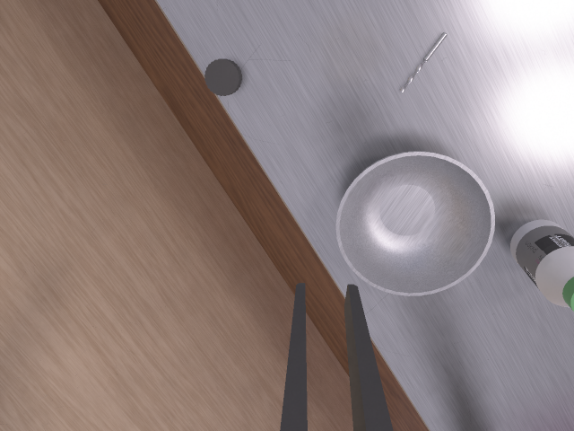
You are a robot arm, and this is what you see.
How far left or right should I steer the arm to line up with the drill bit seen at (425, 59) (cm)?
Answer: right 9.5 cm
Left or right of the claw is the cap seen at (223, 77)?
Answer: left
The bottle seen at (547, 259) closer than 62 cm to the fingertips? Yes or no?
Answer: yes
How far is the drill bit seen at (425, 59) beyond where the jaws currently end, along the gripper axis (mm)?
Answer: 278 mm
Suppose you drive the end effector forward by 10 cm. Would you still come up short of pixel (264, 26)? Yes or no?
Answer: yes
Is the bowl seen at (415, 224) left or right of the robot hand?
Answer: right
